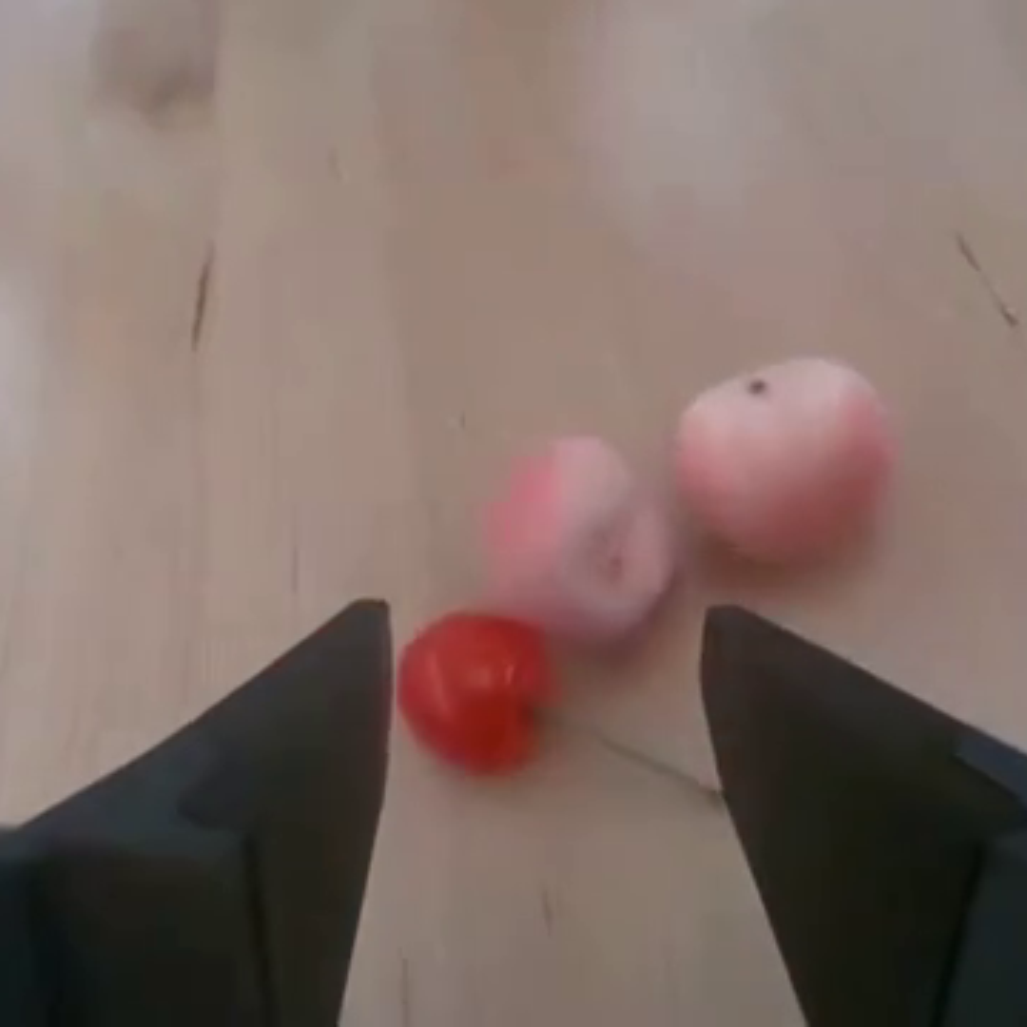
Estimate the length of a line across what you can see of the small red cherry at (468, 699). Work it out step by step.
Actual size ≈ 2.4 cm
Edge pixels: (451, 762), (491, 616)
Apparent size = √((491 − 451)² + (762 − 616)²) = 151 px
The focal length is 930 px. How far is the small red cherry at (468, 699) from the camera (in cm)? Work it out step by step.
Distance from the camera = focal length × actual size / apparent size = 930 × 2.4 / 151 = 14.8 cm
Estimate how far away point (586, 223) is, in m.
0.207
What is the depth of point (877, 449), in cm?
13.7
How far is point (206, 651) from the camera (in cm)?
18.1
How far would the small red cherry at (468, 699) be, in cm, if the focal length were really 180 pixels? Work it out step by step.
Distance from the camera = focal length × actual size / apparent size = 180 × 2.4 / 151 = 2.9 cm
